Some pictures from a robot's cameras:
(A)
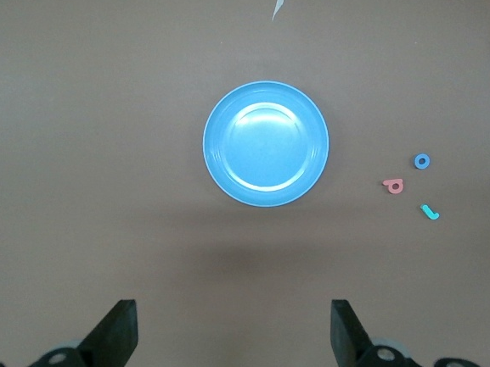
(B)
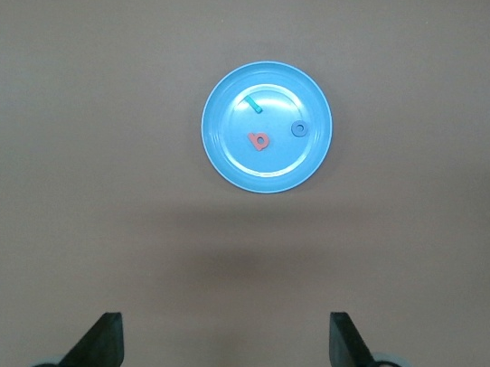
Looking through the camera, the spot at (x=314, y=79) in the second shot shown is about 540 mm away.
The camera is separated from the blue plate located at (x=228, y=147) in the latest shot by 553 mm.
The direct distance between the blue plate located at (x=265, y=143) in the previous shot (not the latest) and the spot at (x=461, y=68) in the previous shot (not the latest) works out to 334 mm.
